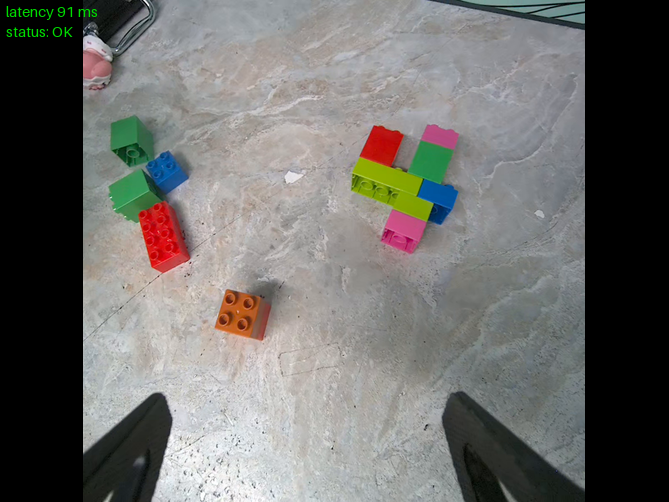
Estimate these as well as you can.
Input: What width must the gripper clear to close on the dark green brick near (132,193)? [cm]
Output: 4.7
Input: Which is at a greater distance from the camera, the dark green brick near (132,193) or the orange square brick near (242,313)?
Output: dark green brick
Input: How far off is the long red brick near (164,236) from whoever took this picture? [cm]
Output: 28.4
